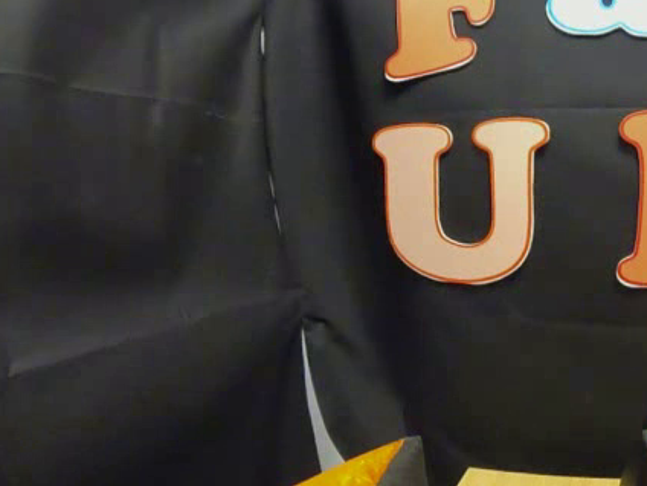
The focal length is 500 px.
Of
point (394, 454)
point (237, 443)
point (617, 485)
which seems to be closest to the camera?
point (394, 454)

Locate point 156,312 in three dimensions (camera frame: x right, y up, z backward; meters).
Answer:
(-0.281, -0.122, -0.762)

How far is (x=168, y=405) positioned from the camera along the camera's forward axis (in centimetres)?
74.0

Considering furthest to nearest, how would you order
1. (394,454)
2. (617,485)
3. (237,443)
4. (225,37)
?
(225,37)
(237,443)
(617,485)
(394,454)

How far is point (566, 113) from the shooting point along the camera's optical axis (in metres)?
0.685

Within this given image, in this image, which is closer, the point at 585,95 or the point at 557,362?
the point at 585,95

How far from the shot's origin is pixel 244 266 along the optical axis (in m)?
0.961

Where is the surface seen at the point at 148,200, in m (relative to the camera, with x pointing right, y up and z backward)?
(-0.299, 0.074, -0.779)

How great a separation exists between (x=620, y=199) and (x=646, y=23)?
1.161ft

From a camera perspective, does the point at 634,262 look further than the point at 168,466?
No

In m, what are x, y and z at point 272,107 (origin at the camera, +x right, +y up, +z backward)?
(-0.128, 0.325, -1.039)

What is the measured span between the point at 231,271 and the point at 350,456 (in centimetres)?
54.9

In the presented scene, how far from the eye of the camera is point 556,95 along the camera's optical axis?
69.6 centimetres

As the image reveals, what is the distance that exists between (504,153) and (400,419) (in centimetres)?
69.9

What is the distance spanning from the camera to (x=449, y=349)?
0.883 metres

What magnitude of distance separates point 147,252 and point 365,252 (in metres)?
0.445

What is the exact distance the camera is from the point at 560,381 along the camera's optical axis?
2.429 feet

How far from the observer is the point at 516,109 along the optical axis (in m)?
0.736

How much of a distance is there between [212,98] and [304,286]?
473 millimetres

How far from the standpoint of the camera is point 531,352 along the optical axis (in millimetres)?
769

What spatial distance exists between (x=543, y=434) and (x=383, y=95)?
78.9cm

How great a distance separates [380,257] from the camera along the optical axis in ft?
3.190

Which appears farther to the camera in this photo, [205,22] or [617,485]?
[205,22]
